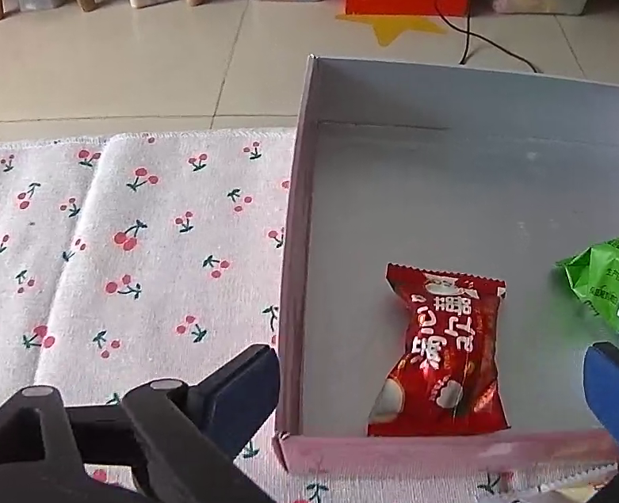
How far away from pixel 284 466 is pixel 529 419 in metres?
0.098

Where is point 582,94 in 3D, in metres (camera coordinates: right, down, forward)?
(0.147, -0.086, 0.290)

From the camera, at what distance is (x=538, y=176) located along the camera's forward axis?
0.979 feet

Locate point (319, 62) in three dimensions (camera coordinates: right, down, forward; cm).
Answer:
(0.3, -9.4, 28.8)

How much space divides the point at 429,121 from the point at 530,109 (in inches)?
2.24

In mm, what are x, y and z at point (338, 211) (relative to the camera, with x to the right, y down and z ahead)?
(14, -19, 283)

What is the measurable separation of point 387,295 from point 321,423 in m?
0.066

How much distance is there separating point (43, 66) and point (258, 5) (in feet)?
1.332

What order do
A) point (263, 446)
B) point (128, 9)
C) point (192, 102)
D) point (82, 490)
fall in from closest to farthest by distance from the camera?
point (82, 490), point (263, 446), point (192, 102), point (128, 9)

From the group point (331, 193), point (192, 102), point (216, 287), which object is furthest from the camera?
point (192, 102)

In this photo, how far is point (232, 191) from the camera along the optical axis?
0.969 feet

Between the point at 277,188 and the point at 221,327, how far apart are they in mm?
81

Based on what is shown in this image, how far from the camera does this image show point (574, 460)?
0.646ft

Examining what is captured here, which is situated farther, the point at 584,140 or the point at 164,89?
the point at 164,89

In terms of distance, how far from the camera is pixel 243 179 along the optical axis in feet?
0.985

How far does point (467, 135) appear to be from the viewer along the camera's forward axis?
1.031 ft

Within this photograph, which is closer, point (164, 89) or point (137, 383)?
point (137, 383)

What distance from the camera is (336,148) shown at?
0.305 m

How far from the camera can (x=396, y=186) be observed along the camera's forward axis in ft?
0.961

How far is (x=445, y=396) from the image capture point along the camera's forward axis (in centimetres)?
20.1

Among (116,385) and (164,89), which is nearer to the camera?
(116,385)

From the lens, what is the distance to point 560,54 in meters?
0.915

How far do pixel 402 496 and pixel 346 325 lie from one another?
0.076 m
